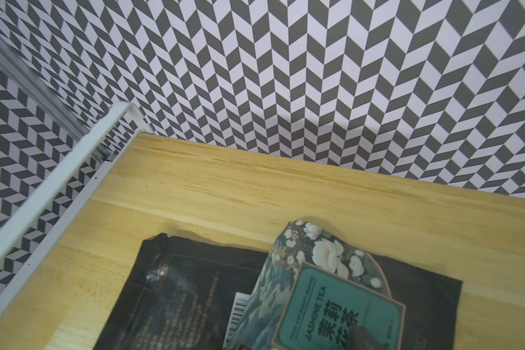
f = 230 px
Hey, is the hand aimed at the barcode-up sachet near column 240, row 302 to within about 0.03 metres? Yes.
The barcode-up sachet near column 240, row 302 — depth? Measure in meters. 0.109 metres.
